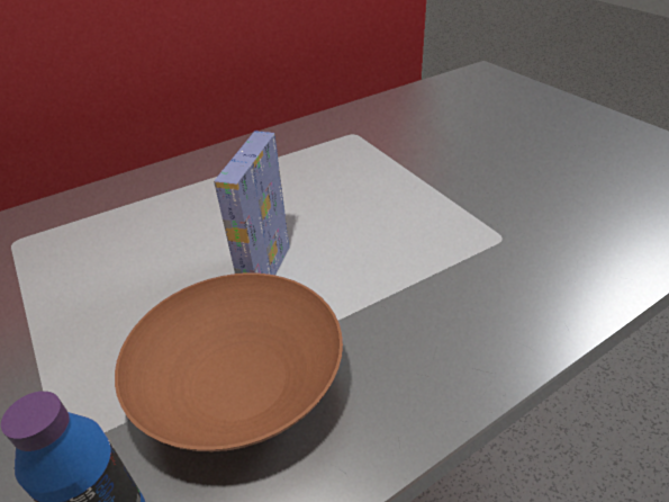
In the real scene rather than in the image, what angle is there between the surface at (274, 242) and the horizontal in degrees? Approx. 90 deg
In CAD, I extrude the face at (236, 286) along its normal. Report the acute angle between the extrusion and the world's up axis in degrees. Approx. 56 deg
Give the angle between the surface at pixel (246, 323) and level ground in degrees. Approx. 35 deg
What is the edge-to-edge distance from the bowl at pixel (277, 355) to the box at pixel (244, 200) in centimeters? Approx. 0.5 centimeters
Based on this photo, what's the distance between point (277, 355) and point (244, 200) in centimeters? Approx. 14.3 centimeters
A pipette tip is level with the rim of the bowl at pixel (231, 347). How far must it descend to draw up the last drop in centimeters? Approx. 4.6 centimeters
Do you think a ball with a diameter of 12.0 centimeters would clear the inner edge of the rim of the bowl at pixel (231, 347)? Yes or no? Yes
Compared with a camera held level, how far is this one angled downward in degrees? Approx. 39 deg
